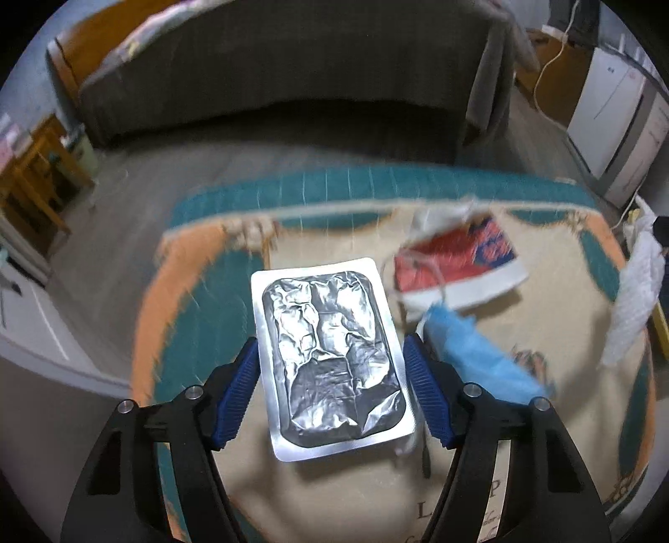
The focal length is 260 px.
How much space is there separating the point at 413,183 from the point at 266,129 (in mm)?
681

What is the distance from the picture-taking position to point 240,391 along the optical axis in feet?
0.268

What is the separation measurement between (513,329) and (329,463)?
14.9cm

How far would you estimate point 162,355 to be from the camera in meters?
0.149

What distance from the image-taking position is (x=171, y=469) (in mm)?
110

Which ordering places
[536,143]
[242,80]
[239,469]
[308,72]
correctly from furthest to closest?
[536,143], [242,80], [308,72], [239,469]

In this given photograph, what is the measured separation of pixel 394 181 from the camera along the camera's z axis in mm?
202

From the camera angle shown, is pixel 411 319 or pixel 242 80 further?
pixel 242 80

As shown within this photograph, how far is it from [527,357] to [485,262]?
75 mm

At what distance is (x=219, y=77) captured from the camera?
53.2cm

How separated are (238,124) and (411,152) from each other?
0.583 m

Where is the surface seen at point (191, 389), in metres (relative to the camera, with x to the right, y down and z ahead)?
(-0.048, 0.038, 0.070)

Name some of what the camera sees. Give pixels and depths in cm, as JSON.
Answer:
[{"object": "red wrapper", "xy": [456, 267], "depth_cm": 15.1}, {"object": "foil tray", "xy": [330, 355], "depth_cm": 10.1}, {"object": "rug", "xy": [201, 301], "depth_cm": 16.9}]

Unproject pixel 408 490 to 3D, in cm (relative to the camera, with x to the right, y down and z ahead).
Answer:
(4.3, 12.5, 10.7)

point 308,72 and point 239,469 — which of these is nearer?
point 239,469

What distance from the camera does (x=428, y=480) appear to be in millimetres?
109

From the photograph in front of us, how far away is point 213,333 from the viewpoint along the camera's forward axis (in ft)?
0.520

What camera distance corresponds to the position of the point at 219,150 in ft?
2.178
